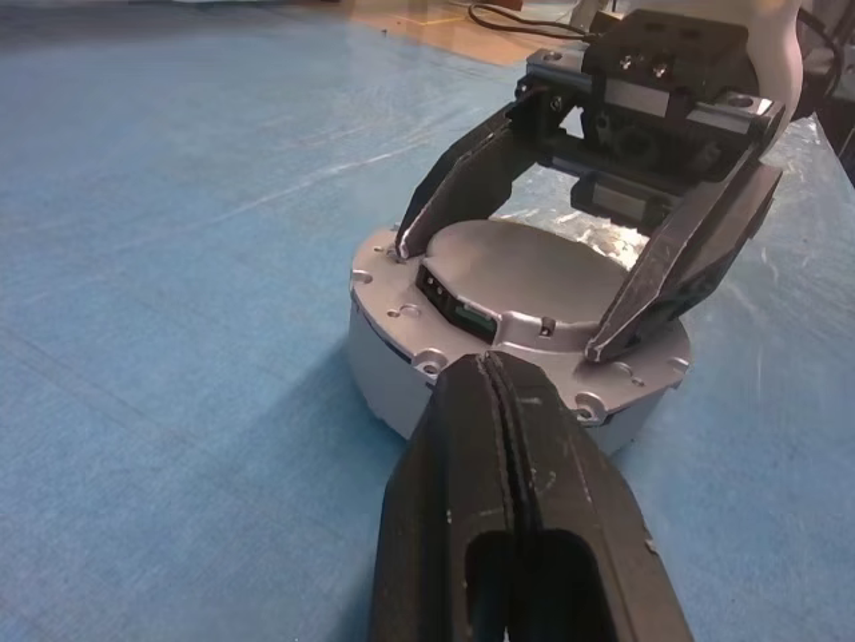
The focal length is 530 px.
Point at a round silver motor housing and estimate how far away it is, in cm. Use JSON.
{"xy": [536, 290], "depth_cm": 13.2}
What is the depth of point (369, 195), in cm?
26.9
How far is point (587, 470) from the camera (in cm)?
6.6
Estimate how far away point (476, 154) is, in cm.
15.2
